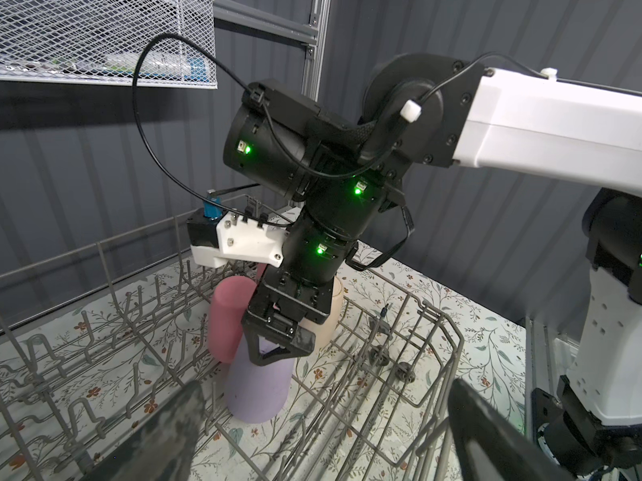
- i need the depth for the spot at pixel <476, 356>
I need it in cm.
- 53.9 cm.
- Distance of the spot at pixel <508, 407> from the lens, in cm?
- The depth is 46.1 cm.
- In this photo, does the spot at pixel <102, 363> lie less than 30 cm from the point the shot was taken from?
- No
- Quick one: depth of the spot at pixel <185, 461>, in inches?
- 3.3 in.
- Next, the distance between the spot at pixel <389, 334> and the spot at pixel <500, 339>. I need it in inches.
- Estimated: 12.4 in.
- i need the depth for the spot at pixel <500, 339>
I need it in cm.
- Maybe 58.4 cm.
